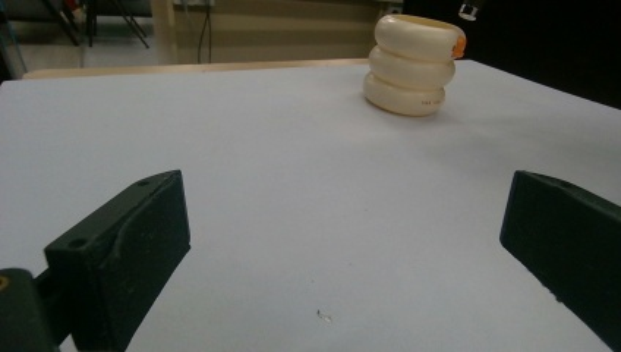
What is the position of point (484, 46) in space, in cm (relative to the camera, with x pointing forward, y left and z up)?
(84.5, -46.4, 34.8)

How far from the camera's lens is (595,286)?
68 mm

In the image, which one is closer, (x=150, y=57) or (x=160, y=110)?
(x=160, y=110)

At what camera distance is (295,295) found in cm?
16.2

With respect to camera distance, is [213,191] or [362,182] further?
[362,182]

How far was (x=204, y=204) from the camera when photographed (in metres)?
0.21

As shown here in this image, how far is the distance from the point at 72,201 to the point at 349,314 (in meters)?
0.18

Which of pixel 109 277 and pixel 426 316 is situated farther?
pixel 426 316

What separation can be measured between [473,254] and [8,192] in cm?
29.2

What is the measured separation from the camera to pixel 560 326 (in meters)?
0.17

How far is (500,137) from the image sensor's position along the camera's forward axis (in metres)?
0.37

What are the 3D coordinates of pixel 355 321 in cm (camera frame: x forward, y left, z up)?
(15.4, -2.2, -7.1)

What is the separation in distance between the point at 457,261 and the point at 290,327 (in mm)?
113

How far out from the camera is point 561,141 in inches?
15.09

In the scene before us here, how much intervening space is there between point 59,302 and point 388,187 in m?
0.23

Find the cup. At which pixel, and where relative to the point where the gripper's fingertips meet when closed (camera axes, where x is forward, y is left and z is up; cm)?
[412, 69], offset (23.8, -10.2, 11.9)

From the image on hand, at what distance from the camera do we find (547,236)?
0.08 metres

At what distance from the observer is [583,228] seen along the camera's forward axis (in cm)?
7.1
